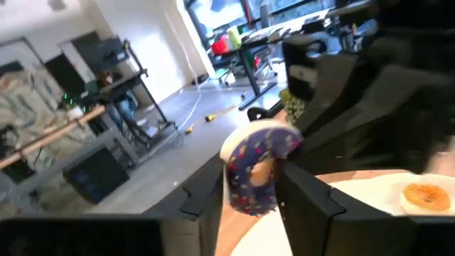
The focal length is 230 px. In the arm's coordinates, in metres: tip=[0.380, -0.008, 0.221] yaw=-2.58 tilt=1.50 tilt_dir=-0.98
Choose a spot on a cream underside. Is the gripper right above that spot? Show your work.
Cream underside: pixel (236, 140)
Spot straight below the gripper: (250, 170)
Offset right in the image ~ -0.001 m
Offset up in the image ~ 0.000 m
Image right, in the arm's axes = (cos(yaw), sin(yaw)) = (cos(-2.58), sin(-2.58)) = (-0.846, -0.533)
Image up, in the arm's axes = (-sin(yaw), cos(yaw)) = (0.533, -0.846)
Move = offset right * image right + offset up * image up = -0.001 * (-0.846, -0.533) + 0.000 * (0.533, -0.846) = (0.001, 0.001) m
New position = tip + move = (0.380, -0.008) + (0.001, 0.001) = (0.381, -0.007) m
Distance to move = sqrt(0.001**2 + 0.001**2) = 0.001 m
Lined up (within 0.02 m)? 0.001 < 0.02, so yes
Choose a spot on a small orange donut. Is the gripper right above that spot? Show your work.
Small orange donut: pixel (425, 195)
Spot straight below the gripper: (250, 170)
Offset right in the image ~ 0.167 m
Offset up in the image ~ 0.123 m, ignoring height (the point only appears below the landing spot because of the viewpoint)
Image right, in the arm's axes = (cos(yaw), sin(yaw)) = (cos(-2.58), sin(-2.58)) = (-0.846, -0.533)
Image up, in the arm's axes = (-sin(yaw), cos(yaw)) = (0.533, -0.846)
Move = offset right * image right + offset up * image up = 0.167 * (-0.846, -0.533) + 0.123 * (0.533, -0.846) = (-0.076, -0.193) m
New position = tip + move = (0.380, -0.008) + (-0.076, -0.193) = (0.304, -0.201) m
Distance to move = sqrt((-0.076)**2 + (-0.193)**2) = 0.207 m
Lined up (within 0.02 m)? 0.207 >= 0.02, so no
